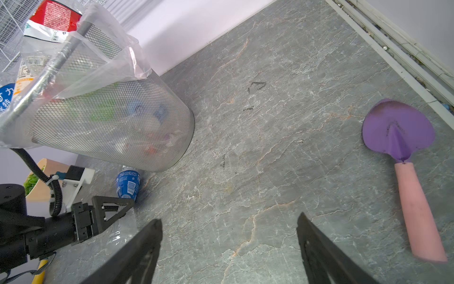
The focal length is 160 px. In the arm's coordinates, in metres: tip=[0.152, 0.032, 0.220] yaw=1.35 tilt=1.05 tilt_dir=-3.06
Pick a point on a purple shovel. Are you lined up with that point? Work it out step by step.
Purple shovel: at (398, 130)
Where the gripper would land if it went straight down: (287, 229)
Offset right in the image: about 0.175 m
Offset up in the image: about 0.111 m
Image right, in the arm's axes = (cos(yaw), sin(yaw)) = (cos(1.35), sin(1.35)) = (0.219, 0.976)
Image up, in the arm's axes = (-sin(yaw), cos(yaw)) = (-0.976, 0.219)
Move = offset right * image right + offset up * image up = 0.175 * (0.219, 0.976) + 0.111 * (-0.976, 0.219) = (-0.070, 0.195) m
Goal = tip + move = (0.152, 0.032) + (-0.070, 0.195) = (0.082, 0.227) m
Length of the move = sqrt((-0.070)^2 + 0.195^2) = 0.207 m
Lined up (within 0.02 m)? 0.207 >= 0.02, so no
